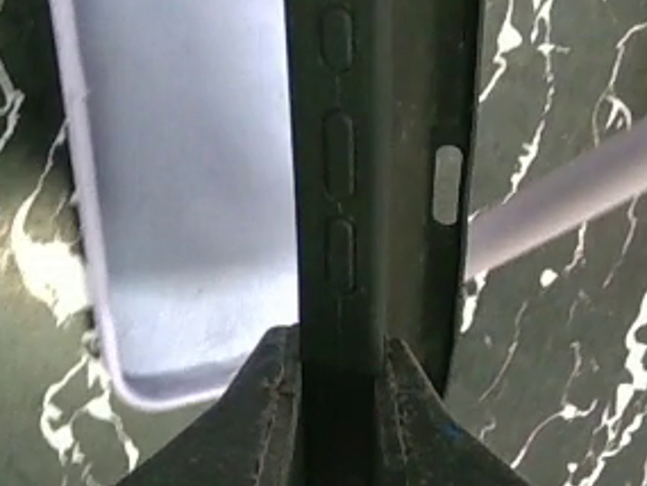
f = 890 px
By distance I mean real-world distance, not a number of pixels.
If I drew a straight line from pixel (194, 244) to pixel (502, 194), how long would it be?
Around 101 mm.

If I drew a straight line from pixel (250, 35) to pixel (171, 387), how long would it be?
Around 93 mm.

If I drew a straight line from pixel (53, 207) to pixel (384, 21), how long would it be?
Around 137 mm.

What depth does the camera see pixel (194, 244) at?
Around 227 mm.

Pick the nearer of pixel (502, 194) and pixel (250, 35).
Pixel (250, 35).

What's the camera's distance to pixel (53, 207)?
Around 212 mm.

Do you think pixel (384, 21) or pixel (616, 7) is closer to the camera?
Pixel (384, 21).

